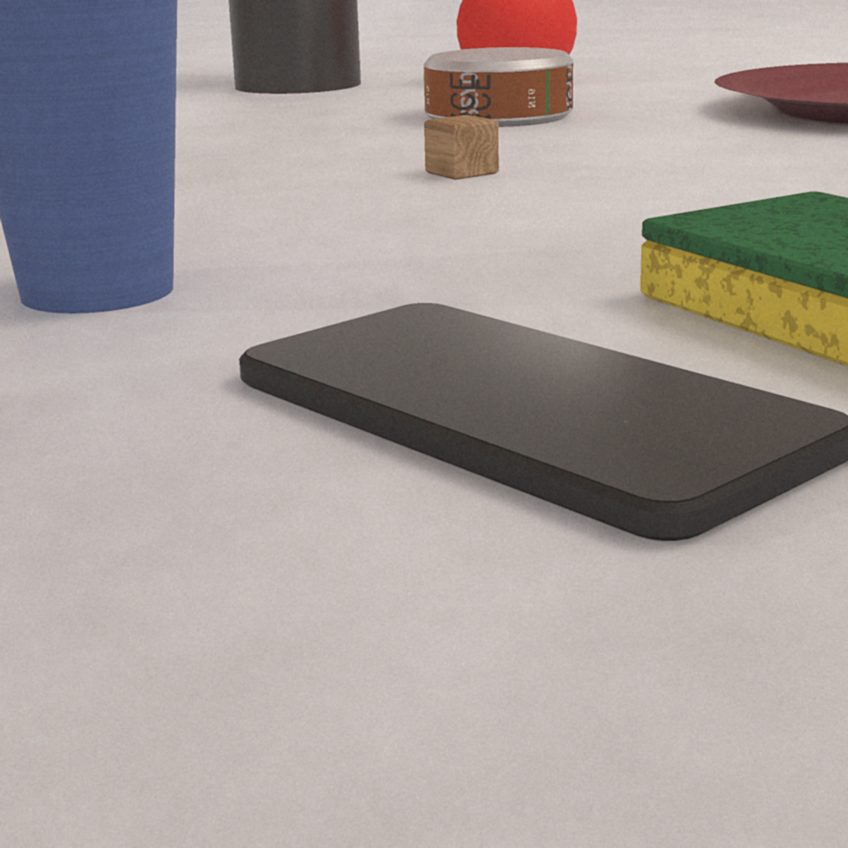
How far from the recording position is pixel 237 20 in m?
0.92

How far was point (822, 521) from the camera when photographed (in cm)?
27.1

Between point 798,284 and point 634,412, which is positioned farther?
point 798,284

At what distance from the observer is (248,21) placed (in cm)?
91.2

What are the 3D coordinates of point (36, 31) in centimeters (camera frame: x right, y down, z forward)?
(-10.9, -11.1, 38.9)

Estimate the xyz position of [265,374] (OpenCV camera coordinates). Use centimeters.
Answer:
(-4.0, -1.2, 34.7)

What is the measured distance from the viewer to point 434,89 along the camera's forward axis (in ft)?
2.52

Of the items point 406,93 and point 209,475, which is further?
point 406,93

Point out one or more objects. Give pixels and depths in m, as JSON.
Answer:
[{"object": "can", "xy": [499, 85], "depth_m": 0.745}, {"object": "cube", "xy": [461, 147], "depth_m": 0.611}]

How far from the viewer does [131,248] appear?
424 millimetres

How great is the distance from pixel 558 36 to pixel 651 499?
0.69 m

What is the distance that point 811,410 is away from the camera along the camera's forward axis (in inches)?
12.03

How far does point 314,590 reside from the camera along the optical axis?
24.9 cm

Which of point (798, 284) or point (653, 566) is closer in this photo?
point (653, 566)

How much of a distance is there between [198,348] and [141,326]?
32 millimetres

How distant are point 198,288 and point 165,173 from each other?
41 mm

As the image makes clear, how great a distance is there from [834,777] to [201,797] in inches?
3.48

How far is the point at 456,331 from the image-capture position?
1.213ft
